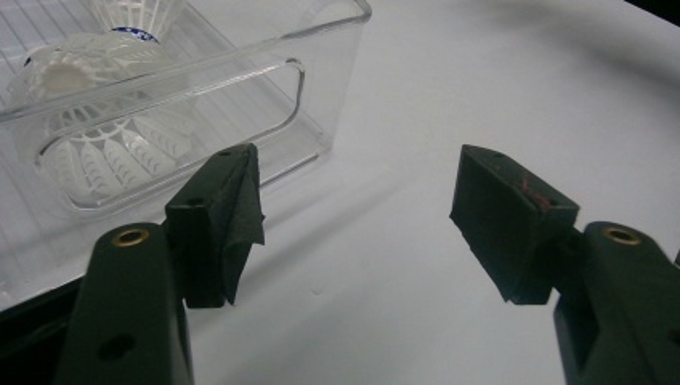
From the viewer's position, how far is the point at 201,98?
0.649 feet

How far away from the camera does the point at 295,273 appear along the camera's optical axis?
14.9cm

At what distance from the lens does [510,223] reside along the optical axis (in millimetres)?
82

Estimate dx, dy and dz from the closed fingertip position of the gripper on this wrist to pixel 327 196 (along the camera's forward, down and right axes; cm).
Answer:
(6.9, 0.6, -1.1)

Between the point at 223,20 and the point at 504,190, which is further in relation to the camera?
the point at 223,20

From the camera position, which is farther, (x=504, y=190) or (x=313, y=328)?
(x=313, y=328)

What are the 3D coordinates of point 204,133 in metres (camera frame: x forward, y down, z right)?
(0.183, -0.031, -0.072)

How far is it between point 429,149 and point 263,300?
133 millimetres

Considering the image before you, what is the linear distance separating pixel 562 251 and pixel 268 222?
118 mm

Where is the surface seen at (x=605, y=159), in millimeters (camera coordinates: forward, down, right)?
(248, -24, 190)

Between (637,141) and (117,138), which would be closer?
(117,138)

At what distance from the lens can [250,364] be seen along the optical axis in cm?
12.4

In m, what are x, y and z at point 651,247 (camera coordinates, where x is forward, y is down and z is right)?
(0.069, 0.011, 0.062)

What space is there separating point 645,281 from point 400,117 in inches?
7.05

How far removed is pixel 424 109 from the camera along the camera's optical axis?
0.24m

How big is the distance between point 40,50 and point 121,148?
5.2 cm

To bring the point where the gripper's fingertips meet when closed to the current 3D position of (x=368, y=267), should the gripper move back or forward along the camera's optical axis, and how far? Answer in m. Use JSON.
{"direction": "forward", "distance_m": 0.050}

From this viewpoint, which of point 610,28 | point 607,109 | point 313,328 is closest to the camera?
point 313,328

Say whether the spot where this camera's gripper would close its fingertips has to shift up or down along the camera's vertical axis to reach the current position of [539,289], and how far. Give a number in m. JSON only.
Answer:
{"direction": "down", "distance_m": 0.027}

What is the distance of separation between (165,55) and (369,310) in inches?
6.44

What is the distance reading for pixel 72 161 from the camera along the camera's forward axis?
15.0 centimetres

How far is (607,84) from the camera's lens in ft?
1.05

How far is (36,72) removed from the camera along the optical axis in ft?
0.48

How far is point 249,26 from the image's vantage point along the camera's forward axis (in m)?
0.25

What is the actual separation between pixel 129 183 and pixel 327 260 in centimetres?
9.6

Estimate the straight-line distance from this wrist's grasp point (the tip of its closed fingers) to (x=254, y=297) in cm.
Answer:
6.8

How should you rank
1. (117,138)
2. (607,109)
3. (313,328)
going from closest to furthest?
(313,328), (117,138), (607,109)
